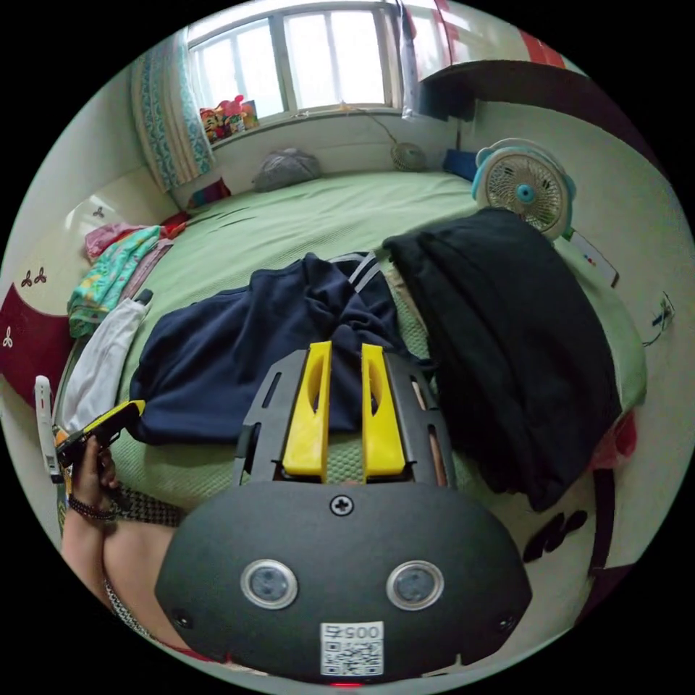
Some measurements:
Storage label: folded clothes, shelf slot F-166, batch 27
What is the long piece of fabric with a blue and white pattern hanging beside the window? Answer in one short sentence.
It is a curtain.
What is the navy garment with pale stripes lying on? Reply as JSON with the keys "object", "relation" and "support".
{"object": "navy garment with pale stripes", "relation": "on", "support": "bed with a green cover"}
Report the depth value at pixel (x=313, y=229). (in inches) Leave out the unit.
18.4
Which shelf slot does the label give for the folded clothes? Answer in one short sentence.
The folded clothes go in shelf slot F-166.
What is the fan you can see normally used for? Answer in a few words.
Blowing air to cool people
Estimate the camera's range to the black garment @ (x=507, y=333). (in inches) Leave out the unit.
5.6
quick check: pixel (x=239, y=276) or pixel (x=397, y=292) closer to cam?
pixel (x=397, y=292)
